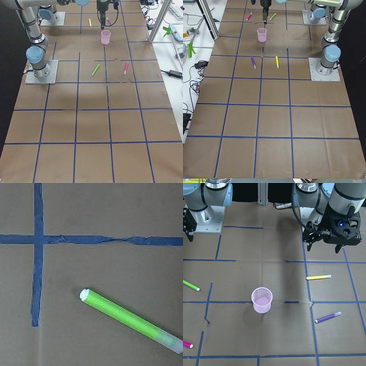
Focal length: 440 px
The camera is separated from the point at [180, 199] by 51.3 cm.
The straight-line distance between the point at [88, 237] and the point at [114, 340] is 12.4 cm.
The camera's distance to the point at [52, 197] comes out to 49.5 cm.
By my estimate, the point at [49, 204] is 49.5 cm from the camera.
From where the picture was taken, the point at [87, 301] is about 50.4 cm away.
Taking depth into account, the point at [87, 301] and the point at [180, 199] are 15.5 cm apart.
